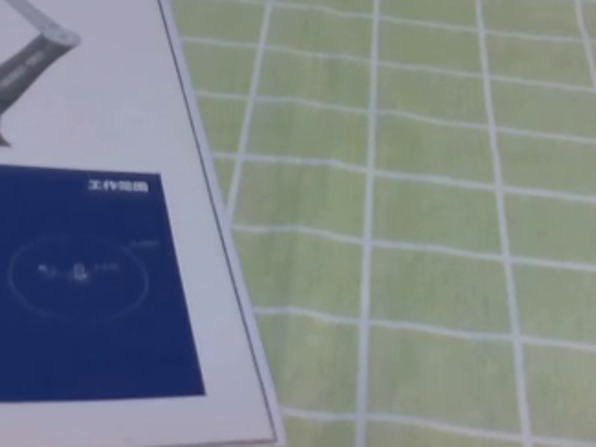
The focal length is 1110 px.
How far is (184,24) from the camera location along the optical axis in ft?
1.545

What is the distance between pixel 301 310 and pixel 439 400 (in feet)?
0.172

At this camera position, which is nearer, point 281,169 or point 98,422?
point 98,422

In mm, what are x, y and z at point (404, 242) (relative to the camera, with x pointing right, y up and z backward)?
(36, -6, -374)

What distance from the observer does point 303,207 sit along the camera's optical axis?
383 millimetres

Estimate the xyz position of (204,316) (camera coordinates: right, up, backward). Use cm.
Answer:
(-2.8, -2.8, -33.5)

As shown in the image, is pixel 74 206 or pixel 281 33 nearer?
pixel 74 206

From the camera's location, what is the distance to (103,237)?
0.354m

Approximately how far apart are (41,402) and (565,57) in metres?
0.286

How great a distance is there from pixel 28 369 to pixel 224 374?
0.175ft

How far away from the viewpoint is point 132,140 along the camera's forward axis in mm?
399

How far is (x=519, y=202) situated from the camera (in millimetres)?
397

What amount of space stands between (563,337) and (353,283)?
6.9cm

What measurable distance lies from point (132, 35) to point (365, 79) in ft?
0.313

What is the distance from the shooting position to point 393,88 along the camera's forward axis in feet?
1.474

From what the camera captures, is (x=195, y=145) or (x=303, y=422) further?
(x=195, y=145)

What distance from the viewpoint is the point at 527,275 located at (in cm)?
36.6

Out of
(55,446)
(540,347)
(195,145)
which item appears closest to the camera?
(55,446)

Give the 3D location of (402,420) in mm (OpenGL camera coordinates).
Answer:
(30, -56, -312)

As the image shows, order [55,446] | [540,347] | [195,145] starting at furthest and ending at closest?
1. [195,145]
2. [540,347]
3. [55,446]

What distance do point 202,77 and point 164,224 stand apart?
0.315ft

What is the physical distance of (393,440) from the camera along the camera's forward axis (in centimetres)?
30.6

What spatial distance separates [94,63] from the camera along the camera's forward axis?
0.434 metres
